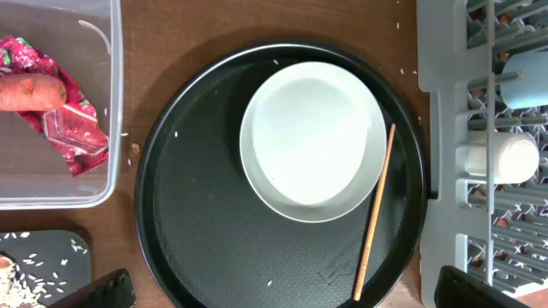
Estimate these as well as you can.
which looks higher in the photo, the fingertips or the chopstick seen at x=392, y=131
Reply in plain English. In the photo, the chopstick seen at x=392, y=131 appears higher than the fingertips.
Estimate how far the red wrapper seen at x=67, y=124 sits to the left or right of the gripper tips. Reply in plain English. In the left-right direction, the red wrapper seen at x=67, y=124 is displaced from the claw by 8.1 inches to the left.
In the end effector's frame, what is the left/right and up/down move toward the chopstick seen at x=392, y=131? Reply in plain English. Aligning the claw with the chopstick seen at x=392, y=131 in the gripper frame takes 5.5 inches to the right and 2.3 inches down.
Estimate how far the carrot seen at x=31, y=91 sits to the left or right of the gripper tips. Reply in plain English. In the left-right direction, the carrot seen at x=31, y=91 is displaced from the claw by 8.6 inches to the left.
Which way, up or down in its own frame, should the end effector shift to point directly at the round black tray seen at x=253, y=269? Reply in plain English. For pointing at the round black tray seen at x=253, y=269, the required vertical shift in the tool frame is down.
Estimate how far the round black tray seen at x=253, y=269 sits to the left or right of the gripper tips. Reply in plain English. In the left-right direction, the round black tray seen at x=253, y=269 is displaced from the claw by 1.6 inches to the left.
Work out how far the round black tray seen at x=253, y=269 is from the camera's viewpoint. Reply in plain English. In camera coordinates, the round black tray seen at x=253, y=269 has a depth of 14.6 inches.
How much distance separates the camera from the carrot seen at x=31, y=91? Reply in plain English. The carrot seen at x=31, y=91 has a depth from the camera of 10.4 inches.
